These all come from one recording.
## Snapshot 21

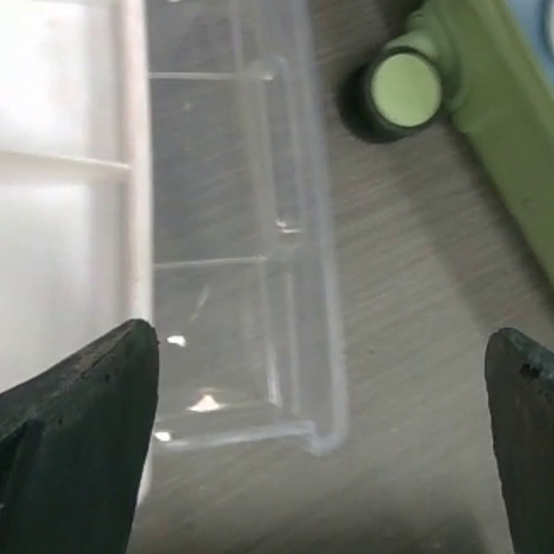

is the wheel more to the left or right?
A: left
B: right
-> B
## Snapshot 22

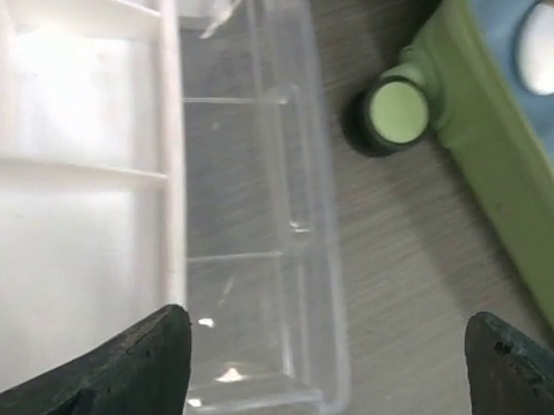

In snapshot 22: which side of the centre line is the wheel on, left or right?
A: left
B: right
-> B
